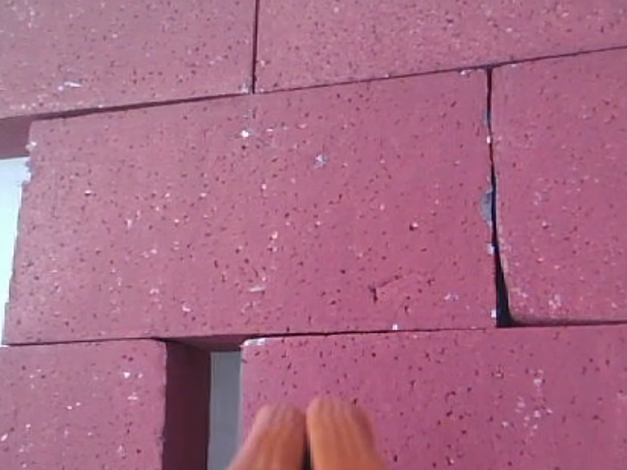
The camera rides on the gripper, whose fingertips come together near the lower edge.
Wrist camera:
Q: Is the brick at 611,469 located on the left relative to the gripper in this image?
Options: No | Yes
A: No
Q: Is the gripper going to be short of the brick at 611,469 even after moving 9 inches in the direction it points?
Options: Yes | No
A: No
